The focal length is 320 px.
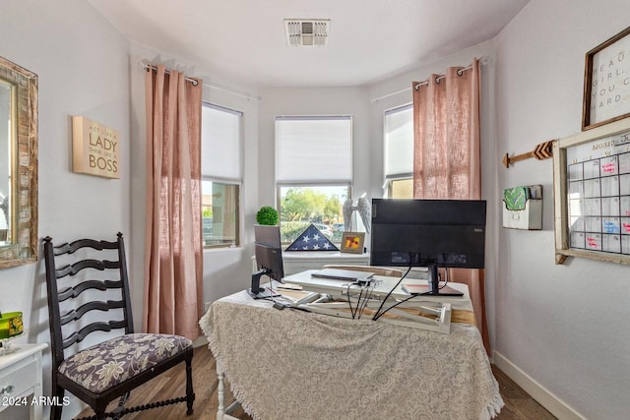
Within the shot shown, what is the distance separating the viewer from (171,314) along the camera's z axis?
2.69 m

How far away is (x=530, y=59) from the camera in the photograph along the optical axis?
2230mm

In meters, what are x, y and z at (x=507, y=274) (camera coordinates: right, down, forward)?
(1.51, 0.51, 2.49)

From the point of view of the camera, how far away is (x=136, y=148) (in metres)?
2.67

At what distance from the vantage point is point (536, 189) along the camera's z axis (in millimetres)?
2105

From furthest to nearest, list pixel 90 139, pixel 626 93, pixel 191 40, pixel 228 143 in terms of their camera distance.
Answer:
pixel 228 143
pixel 191 40
pixel 90 139
pixel 626 93

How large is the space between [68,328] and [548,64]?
3.48 meters

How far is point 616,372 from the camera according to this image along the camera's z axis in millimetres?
1578

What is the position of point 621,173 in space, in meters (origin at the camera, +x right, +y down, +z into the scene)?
(1.46, -0.17, 1.52)

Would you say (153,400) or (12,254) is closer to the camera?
(12,254)

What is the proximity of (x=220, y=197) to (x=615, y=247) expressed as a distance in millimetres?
3037

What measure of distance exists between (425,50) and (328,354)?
2617 mm

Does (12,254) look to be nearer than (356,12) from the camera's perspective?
Yes

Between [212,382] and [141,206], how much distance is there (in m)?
1.52

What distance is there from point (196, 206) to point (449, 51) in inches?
106

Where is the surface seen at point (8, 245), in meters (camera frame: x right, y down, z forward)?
(-1.49, 0.17, 1.55)

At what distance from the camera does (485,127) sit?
2.70 m

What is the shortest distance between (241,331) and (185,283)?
1.27 m

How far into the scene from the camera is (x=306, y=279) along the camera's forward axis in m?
1.78

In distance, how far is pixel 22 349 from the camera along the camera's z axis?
139cm

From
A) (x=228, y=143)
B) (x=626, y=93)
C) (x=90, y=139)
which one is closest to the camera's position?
(x=626, y=93)

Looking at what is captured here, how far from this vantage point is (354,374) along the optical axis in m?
1.51

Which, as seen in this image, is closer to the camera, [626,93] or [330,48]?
[626,93]
